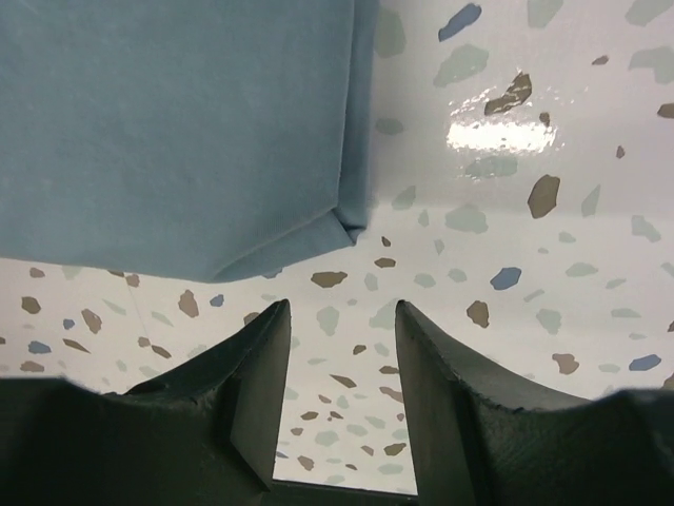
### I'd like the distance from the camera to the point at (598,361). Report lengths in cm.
23.0 centimetres.

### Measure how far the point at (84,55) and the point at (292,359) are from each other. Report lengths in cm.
18.6 centimetres.

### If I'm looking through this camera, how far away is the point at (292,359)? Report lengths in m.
0.258 metres.

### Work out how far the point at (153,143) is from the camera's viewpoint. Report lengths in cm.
15.1 centimetres.

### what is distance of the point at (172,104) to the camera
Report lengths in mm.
147 millimetres.

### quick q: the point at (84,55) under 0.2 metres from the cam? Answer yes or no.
Yes.

